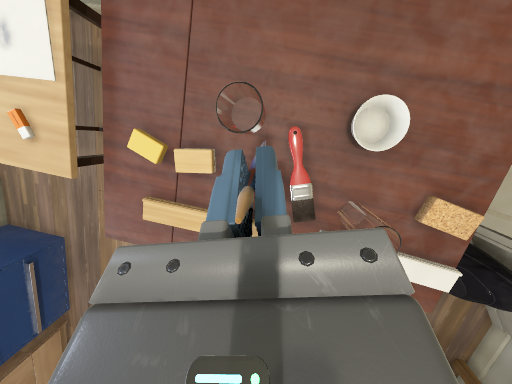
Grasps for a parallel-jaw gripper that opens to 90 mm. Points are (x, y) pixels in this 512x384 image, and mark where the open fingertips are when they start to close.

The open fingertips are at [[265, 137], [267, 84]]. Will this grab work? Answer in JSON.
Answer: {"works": false, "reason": "slips"}

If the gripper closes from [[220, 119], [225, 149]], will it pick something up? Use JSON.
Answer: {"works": false, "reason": "finger_hits_object"}

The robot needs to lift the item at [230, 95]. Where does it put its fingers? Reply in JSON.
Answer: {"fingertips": [[218, 122], [247, 81]]}

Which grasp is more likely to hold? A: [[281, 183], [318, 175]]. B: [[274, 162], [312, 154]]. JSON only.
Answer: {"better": "A", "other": "off_balance"}

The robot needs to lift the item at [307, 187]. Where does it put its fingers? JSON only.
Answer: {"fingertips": [[285, 183], [315, 183]]}

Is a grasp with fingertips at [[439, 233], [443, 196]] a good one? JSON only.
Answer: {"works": true}

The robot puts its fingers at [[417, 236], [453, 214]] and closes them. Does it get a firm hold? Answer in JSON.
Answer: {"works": false, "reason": "finger_hits_object"}

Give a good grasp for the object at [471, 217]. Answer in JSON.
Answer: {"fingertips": [[434, 231], [456, 200]]}

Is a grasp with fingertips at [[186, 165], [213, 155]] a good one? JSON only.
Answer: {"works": false, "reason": "too_narrow"}

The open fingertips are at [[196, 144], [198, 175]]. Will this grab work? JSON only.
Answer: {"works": true}

